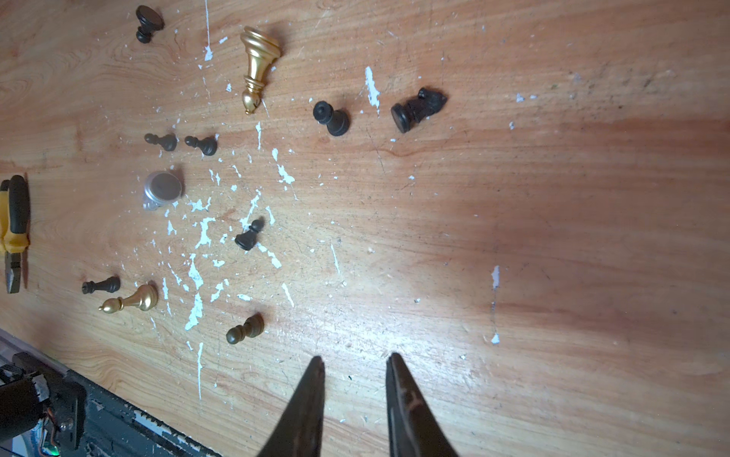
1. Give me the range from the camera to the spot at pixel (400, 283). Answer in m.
0.171
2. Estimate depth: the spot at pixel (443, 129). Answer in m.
0.162
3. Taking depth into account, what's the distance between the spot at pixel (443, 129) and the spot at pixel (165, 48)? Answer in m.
0.301
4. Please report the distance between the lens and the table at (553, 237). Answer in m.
0.139
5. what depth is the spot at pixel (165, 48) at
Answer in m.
0.269
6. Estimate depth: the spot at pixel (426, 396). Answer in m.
0.164
